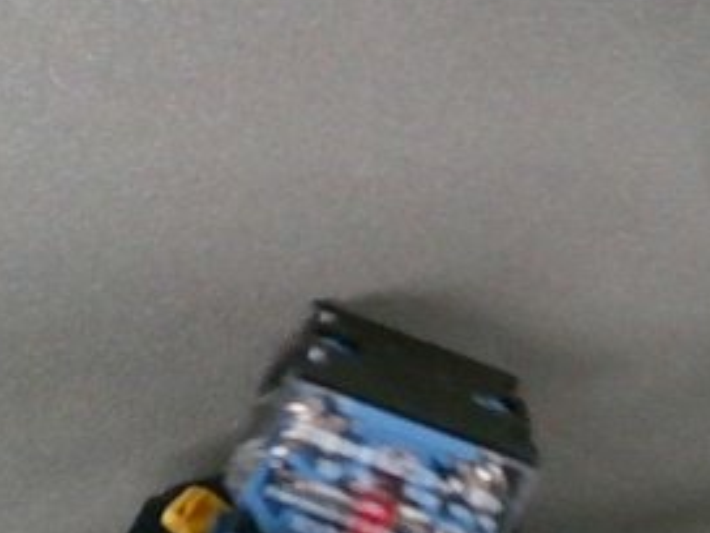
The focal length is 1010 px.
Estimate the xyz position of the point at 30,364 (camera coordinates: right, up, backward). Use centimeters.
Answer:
(-4.9, -1.5, -15.3)

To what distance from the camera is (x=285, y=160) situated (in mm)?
142

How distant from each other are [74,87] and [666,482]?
10.4cm

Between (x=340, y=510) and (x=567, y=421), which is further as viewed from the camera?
(x=567, y=421)

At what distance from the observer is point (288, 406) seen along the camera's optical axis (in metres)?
0.12

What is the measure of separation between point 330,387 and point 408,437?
11 millimetres

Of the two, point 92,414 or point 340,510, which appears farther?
point 92,414

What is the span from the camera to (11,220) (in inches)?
5.76

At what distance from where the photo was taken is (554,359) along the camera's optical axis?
0.15m

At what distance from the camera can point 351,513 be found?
12.4 cm

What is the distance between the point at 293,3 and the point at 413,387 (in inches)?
2.11

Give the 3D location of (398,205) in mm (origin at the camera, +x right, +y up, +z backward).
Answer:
(6, 9, -143)

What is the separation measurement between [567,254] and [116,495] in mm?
78

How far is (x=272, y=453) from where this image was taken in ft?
0.40

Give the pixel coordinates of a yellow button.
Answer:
(194,526)

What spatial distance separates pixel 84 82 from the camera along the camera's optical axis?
0.459 feet

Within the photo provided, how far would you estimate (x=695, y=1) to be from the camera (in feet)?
0.43

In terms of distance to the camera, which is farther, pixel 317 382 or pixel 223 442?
pixel 223 442
